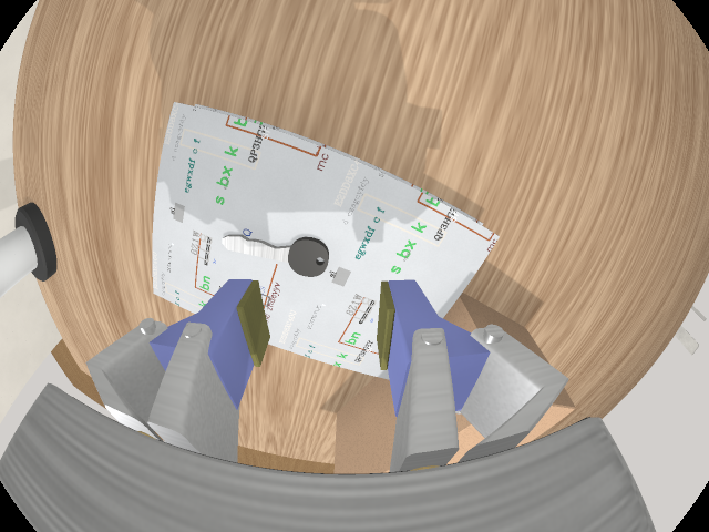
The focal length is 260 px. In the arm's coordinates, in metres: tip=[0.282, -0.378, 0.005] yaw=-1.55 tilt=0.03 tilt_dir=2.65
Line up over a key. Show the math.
Key: pixel (290, 254)
Where the gripper would land: (330, 253)
Offset right in the picture ≈ -0.018 m
Offset up in the picture ≈ 0.001 m
Picture right, in the arm's axes = (cos(yaw), sin(yaw)) = (cos(-1.55), sin(-1.55)) = (0.021, -1.000)
Picture up, in the arm's axes = (-sin(yaw), cos(yaw)) = (1.000, 0.021)
Move = offset right × picture right + offset up × picture up = -0.018 × (0.021, -1.000) + 0.001 × (1.000, 0.021) = (0.001, 0.018) m
Target = tip + move = (0.282, -0.378) + (0.001, 0.018) = (0.283, -0.360) m
Length of the move = √(0.001² + 0.018²) = 0.018 m
Lined up to begin with (within 0.02 m)? 0.018 < 0.02, so yes
